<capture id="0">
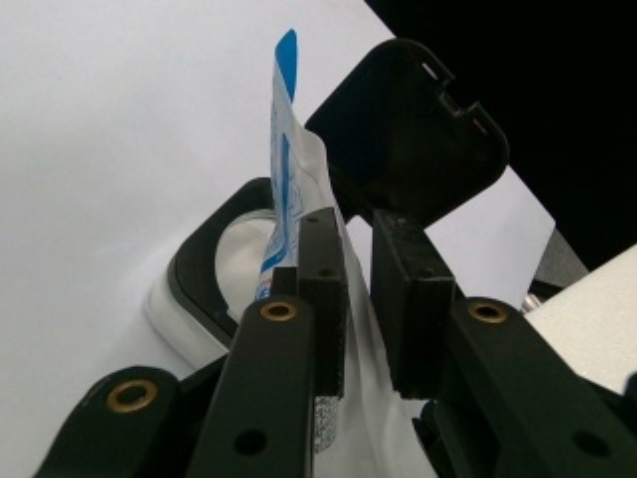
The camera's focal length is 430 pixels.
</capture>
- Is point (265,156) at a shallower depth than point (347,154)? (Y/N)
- N
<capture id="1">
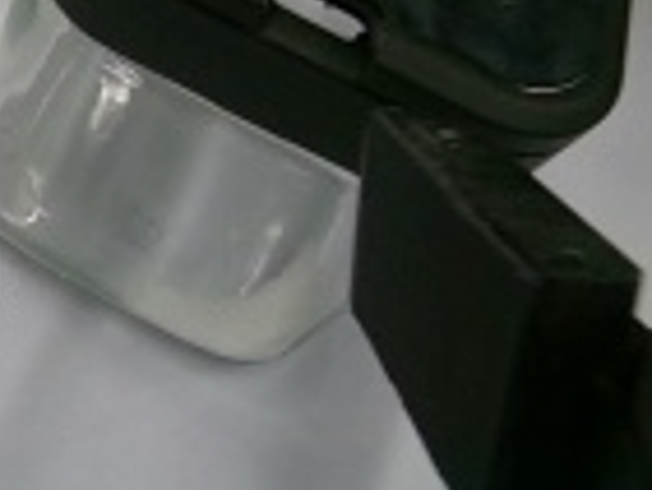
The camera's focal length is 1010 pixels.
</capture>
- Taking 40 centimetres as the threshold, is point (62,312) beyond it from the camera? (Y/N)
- N
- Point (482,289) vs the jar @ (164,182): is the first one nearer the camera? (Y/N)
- Y
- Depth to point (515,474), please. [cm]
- 8.3 centimetres
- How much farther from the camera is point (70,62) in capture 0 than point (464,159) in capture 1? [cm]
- 16.5 centimetres
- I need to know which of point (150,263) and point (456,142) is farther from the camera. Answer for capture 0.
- point (150,263)
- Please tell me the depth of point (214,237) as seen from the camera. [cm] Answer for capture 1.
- 15.3 centimetres
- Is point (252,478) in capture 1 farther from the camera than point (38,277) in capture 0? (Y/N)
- N
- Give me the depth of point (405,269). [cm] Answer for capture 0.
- 8.3 centimetres
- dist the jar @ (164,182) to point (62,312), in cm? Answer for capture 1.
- 4.3 centimetres
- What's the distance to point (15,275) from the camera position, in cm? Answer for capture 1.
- 17.4 centimetres
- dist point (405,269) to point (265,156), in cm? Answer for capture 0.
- 24.0 centimetres
